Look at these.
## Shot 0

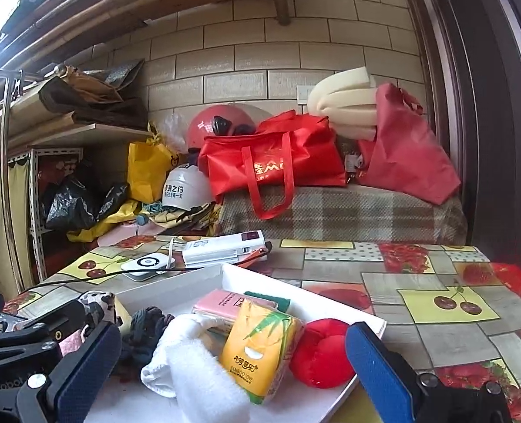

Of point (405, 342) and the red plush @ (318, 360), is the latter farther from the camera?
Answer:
no
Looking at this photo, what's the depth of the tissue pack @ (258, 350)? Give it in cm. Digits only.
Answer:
18
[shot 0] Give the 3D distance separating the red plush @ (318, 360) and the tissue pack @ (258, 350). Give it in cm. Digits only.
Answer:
5
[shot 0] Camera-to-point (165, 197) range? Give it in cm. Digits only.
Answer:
89
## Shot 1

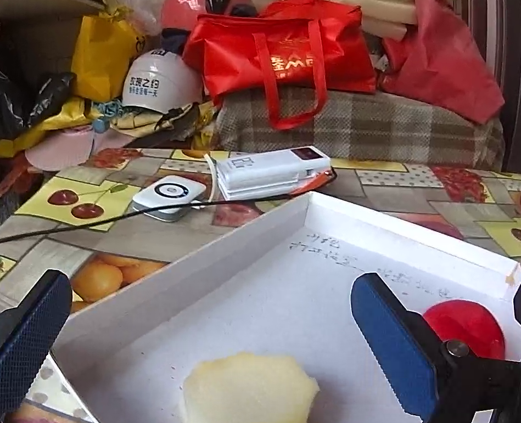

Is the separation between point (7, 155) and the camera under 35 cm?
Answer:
no
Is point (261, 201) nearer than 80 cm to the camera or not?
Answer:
yes
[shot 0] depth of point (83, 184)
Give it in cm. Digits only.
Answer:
90
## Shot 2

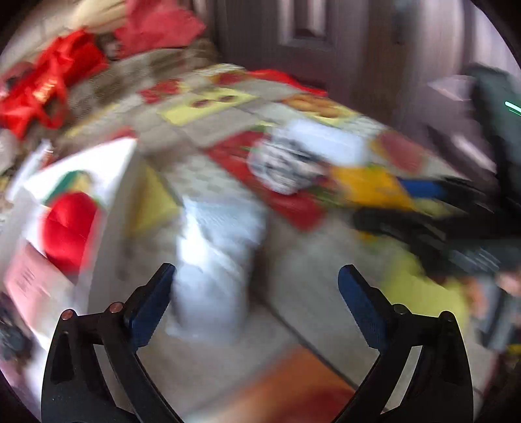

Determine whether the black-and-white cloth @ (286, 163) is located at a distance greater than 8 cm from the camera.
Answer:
yes
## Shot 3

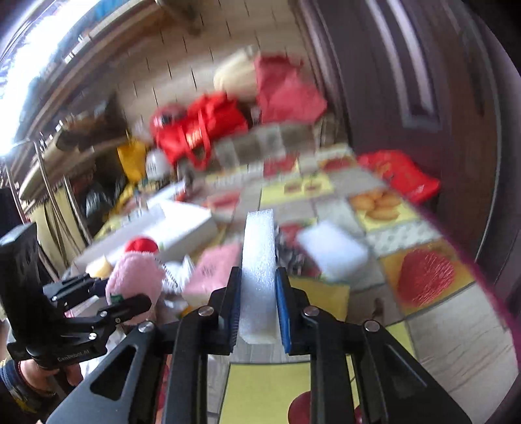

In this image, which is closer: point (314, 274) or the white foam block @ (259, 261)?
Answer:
white foam block @ (259, 261)
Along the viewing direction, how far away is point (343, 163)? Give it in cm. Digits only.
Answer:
49
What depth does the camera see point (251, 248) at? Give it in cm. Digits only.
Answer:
13
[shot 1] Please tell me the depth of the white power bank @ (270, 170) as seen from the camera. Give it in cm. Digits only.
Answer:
43
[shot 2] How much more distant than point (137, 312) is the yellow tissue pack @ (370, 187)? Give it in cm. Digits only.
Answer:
8
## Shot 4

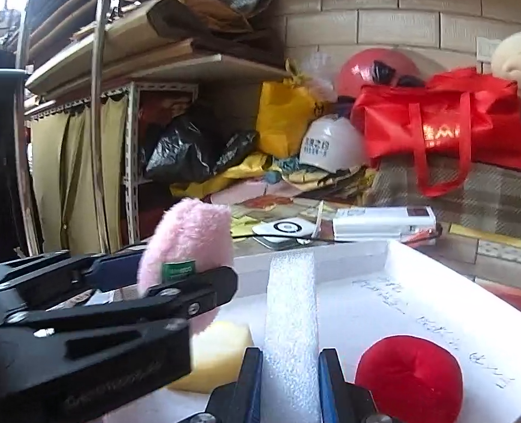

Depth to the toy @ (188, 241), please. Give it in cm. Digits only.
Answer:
16
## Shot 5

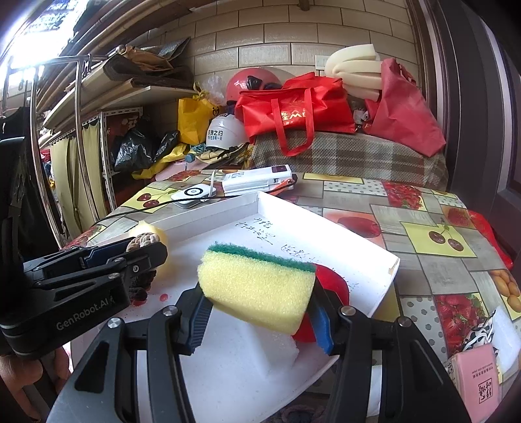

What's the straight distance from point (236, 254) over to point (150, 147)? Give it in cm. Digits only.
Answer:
95
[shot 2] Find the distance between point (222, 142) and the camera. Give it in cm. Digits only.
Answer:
23
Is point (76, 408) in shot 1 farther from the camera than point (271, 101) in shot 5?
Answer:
no
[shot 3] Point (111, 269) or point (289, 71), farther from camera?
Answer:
point (289, 71)
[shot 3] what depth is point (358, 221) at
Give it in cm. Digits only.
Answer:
27
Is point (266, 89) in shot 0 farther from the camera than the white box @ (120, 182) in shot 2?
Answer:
yes
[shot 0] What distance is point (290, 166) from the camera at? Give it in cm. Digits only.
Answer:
68
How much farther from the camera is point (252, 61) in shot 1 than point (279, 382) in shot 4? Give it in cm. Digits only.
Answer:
53
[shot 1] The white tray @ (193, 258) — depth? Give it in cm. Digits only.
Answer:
23
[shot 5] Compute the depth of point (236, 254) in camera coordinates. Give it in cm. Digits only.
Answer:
10
